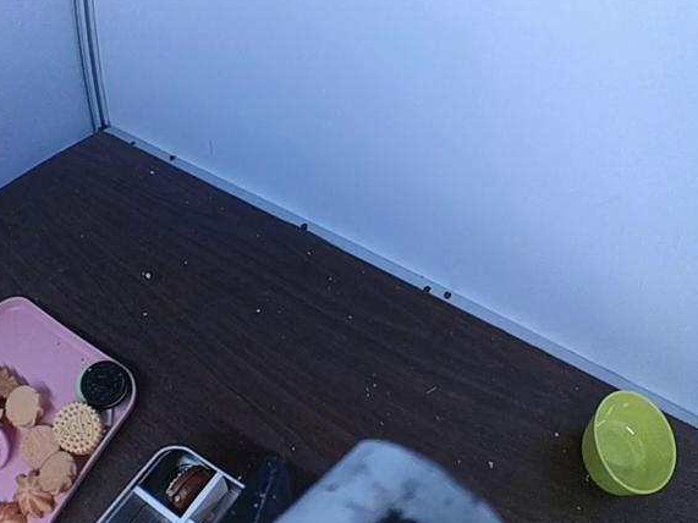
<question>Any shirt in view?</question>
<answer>no</answer>
<question>At which pixel can you see a lime-green bowl, and how far away, in cm?</question>
<answer>(628, 441), 35.1 cm</answer>
<question>Work out how far the surface at (208, 188) is from the camera's viewpoint. Answer in a sentence.</question>
<answer>The surface at (208, 188) appears at a camera distance of 56.3 cm.</answer>
